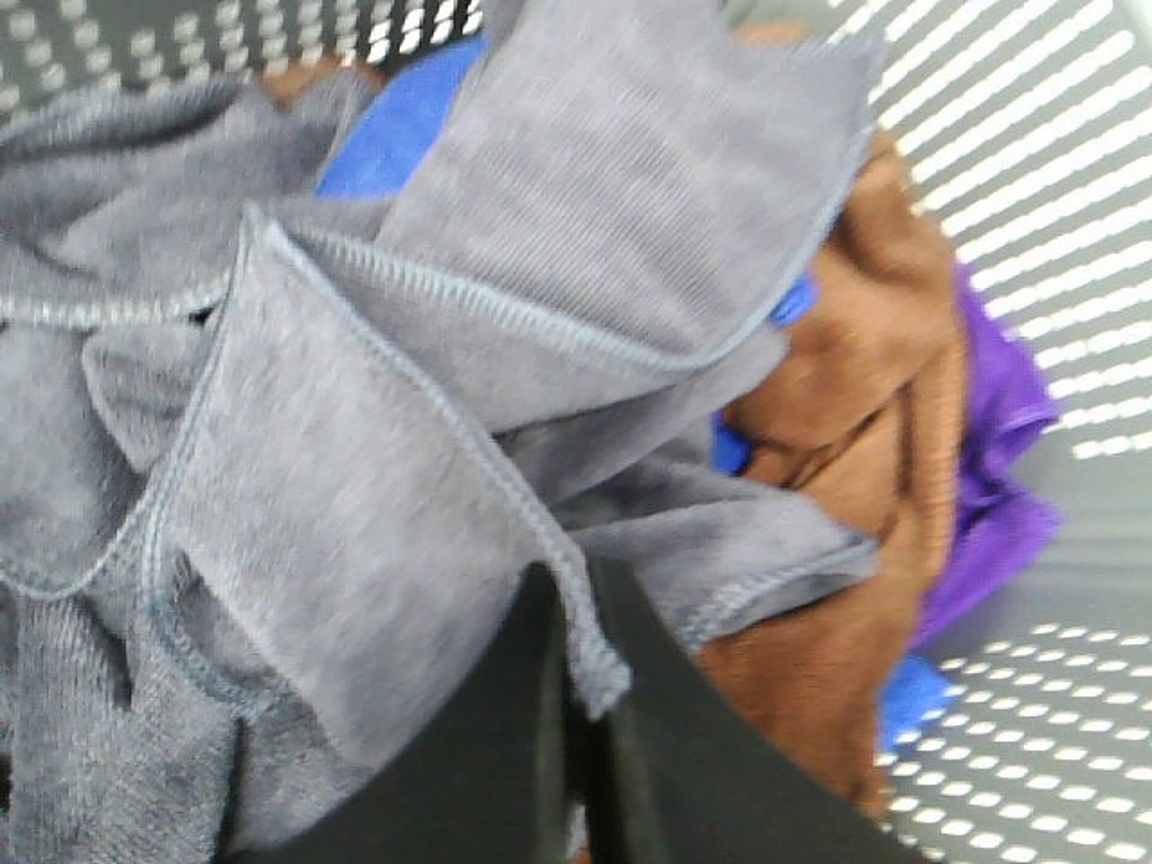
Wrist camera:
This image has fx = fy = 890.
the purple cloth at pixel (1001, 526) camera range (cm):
29.9
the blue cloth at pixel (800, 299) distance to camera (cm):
22.5
